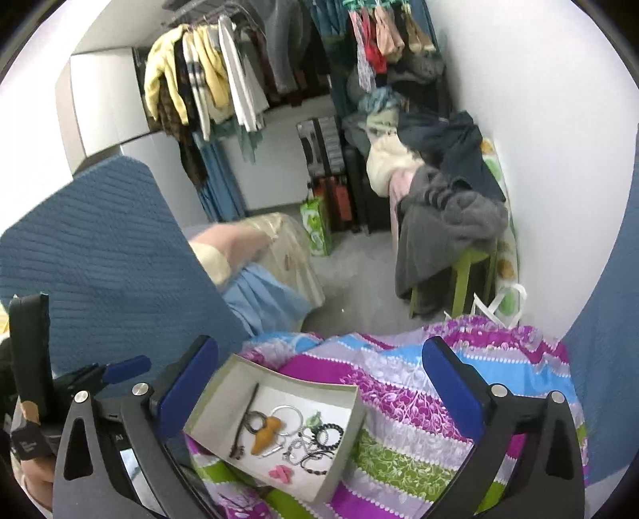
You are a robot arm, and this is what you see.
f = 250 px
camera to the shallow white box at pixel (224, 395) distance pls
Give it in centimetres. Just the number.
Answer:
38.3
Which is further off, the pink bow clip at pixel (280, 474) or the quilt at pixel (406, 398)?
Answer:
quilt
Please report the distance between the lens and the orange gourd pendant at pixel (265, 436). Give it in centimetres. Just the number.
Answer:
34.6
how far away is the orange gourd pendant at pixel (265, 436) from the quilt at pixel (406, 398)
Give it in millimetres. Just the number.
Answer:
255
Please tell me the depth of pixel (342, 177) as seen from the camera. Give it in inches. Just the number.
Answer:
60.5
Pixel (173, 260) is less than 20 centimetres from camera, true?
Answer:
no
